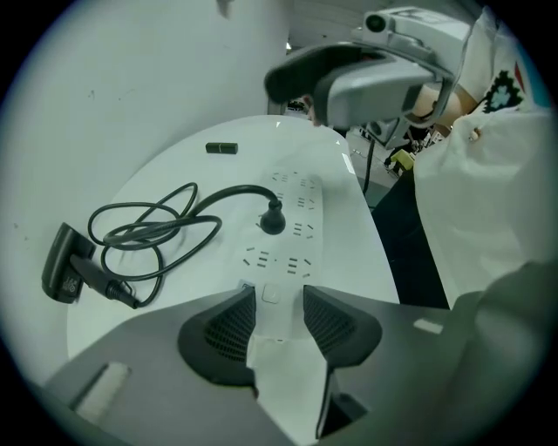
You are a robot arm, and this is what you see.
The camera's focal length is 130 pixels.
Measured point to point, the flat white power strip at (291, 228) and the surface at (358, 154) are 2.70 meters apart.
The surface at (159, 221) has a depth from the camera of 0.16 meters.
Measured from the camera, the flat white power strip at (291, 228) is 0.15 meters away.
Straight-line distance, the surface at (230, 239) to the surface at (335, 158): 0.31 meters.
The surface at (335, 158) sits 0.30 meters from the camera.
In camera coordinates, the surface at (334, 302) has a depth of 0.07 meters.
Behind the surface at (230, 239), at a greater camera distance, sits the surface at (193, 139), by 0.15 meters.
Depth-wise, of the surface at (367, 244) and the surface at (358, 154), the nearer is the surface at (367, 244).
